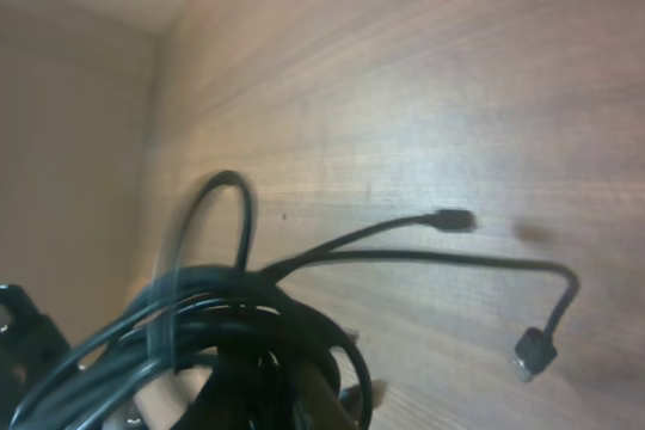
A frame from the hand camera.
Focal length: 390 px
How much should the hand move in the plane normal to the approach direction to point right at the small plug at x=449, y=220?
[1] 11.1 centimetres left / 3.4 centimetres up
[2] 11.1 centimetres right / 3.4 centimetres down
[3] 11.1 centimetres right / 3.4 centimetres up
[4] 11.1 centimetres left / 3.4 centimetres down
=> [2] 11.1 centimetres right / 3.4 centimetres down
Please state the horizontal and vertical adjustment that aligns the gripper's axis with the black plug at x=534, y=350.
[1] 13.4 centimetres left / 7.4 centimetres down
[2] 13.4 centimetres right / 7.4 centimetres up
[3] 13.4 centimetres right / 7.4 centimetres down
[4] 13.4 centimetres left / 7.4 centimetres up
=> [3] 13.4 centimetres right / 7.4 centimetres down
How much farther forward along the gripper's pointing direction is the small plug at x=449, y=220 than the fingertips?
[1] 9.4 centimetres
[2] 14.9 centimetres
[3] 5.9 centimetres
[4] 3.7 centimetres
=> [2] 14.9 centimetres
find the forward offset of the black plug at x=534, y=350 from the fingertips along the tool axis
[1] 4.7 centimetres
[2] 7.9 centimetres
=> [2] 7.9 centimetres
